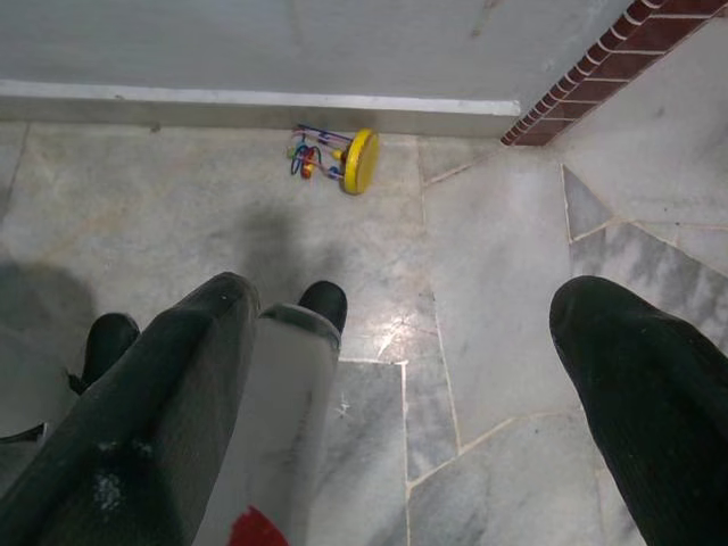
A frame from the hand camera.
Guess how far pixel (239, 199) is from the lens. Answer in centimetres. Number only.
65.4
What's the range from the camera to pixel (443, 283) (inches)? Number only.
25.9
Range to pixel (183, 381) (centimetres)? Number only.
6.3
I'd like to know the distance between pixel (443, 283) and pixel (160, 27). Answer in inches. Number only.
17.8
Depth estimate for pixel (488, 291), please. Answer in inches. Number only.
26.0
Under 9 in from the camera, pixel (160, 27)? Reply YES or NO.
NO
